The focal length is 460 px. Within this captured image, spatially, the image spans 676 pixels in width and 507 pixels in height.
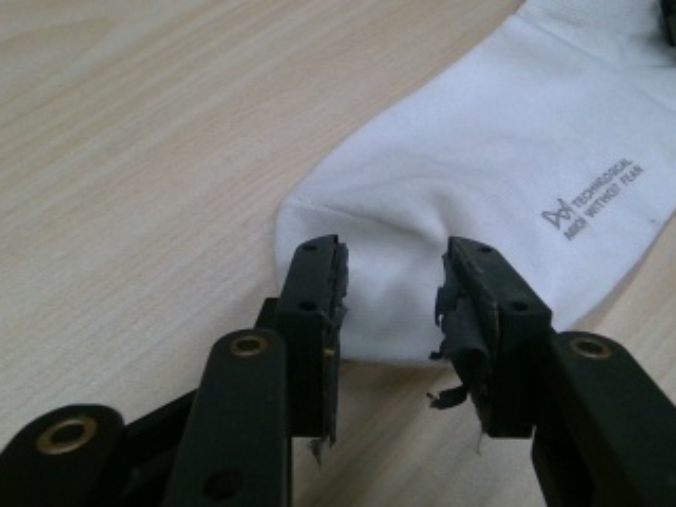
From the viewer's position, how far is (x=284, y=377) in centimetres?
6.1

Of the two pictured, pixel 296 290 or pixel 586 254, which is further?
pixel 586 254

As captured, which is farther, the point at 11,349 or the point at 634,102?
the point at 634,102

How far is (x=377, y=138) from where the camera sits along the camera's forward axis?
0.423 ft

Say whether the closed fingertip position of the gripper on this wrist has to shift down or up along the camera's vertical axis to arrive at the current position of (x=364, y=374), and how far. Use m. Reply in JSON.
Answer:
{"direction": "down", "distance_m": 0.019}

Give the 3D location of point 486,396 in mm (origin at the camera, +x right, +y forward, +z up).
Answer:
(23, 71, -22)

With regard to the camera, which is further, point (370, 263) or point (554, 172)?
point (554, 172)

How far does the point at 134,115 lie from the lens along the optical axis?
137mm

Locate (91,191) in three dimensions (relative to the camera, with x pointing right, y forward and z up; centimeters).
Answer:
(-6.6, 12.5, 1.7)

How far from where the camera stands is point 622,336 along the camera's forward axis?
0.115 m

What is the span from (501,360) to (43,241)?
113mm

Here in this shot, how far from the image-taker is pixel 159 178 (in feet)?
0.421

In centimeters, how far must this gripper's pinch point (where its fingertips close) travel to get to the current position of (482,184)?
3.4

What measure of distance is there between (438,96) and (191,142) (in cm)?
7.6

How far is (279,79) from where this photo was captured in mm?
147

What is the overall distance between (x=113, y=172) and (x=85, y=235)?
0.020 metres

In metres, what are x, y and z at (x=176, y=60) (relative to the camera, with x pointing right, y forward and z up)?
(-0.051, 0.148, 0.062)

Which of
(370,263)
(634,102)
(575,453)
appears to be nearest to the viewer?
(575,453)

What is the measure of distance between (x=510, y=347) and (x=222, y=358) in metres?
0.042

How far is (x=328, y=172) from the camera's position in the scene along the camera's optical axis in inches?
5.02

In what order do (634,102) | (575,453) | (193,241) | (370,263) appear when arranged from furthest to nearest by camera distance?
(634,102), (193,241), (370,263), (575,453)

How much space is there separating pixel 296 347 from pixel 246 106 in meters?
0.095

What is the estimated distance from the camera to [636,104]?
0.484ft

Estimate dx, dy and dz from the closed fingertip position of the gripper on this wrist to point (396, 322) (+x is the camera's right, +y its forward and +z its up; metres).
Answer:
(-0.002, -0.018, -0.007)

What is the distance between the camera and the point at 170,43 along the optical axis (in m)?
0.151

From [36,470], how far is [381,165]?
9.1 cm

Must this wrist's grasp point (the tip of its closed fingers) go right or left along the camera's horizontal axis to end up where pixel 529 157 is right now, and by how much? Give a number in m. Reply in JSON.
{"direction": "right", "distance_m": 0.040}
